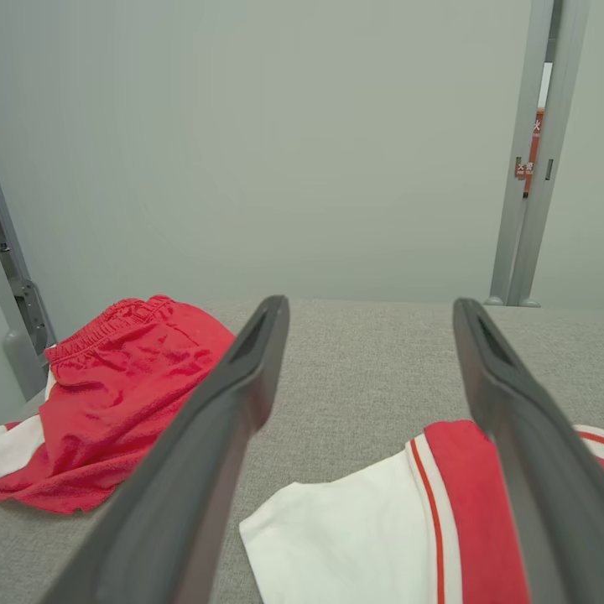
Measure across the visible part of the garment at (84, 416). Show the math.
True size ≈ 19.4 cm
Edge pixels: (19, 500), (175, 302)
Apparent size = √((175 − 19)² + (500 − 302)²) = 252 px
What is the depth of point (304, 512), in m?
0.233
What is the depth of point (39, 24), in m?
0.637
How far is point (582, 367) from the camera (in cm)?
35.4
